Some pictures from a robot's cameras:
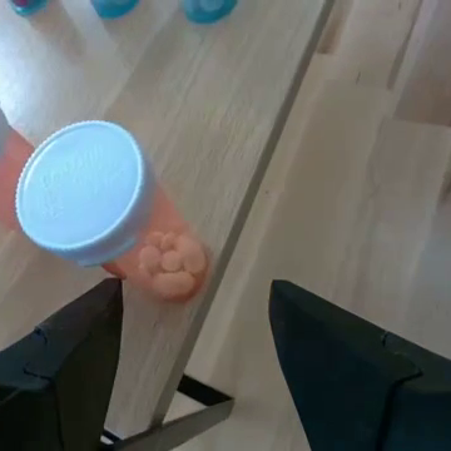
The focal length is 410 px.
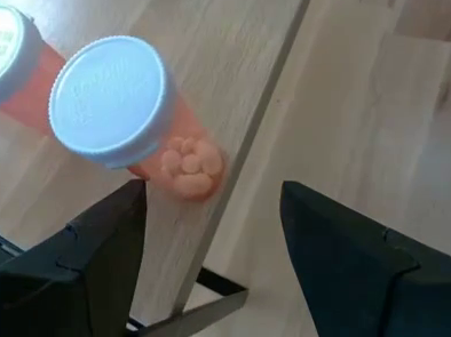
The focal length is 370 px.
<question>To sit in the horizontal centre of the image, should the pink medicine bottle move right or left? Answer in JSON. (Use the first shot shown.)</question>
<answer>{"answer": "right"}</answer>
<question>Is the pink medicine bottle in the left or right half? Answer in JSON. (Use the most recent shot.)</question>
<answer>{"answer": "left"}</answer>
